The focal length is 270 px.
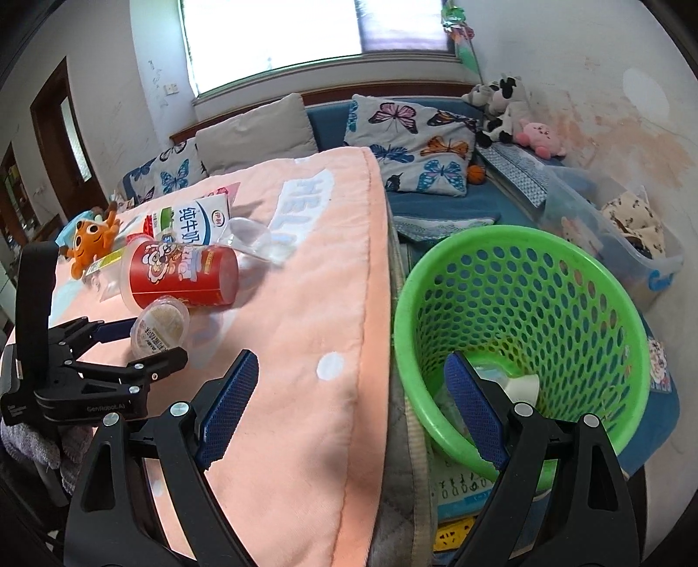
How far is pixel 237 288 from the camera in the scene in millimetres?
262

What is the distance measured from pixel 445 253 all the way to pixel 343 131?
1.112 m

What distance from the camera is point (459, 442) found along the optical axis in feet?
0.432

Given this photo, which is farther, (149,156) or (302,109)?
(149,156)

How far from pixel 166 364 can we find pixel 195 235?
0.567 ft

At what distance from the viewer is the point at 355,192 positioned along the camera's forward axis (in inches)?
15.10

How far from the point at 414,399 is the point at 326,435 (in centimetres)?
6.1

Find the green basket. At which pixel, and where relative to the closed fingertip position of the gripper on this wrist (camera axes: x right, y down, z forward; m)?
(523, 331), offset (0.252, 0.037, 0.203)

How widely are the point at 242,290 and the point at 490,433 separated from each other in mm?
255

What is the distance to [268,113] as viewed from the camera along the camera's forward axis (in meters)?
1.012

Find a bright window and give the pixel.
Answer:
(279, 34)

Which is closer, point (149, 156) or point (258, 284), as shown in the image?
point (258, 284)

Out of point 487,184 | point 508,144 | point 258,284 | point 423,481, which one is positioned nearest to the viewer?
point 423,481

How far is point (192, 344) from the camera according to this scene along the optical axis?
0.711 ft

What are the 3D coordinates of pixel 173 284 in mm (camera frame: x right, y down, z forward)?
(-165, 3, 210)

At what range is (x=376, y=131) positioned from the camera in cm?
103.5

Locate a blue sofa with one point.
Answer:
(331,117)

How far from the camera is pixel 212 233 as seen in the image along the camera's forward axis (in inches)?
10.93

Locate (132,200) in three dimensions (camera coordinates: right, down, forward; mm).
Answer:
(-1433, -524, 1260)

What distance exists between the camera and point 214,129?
3.466ft
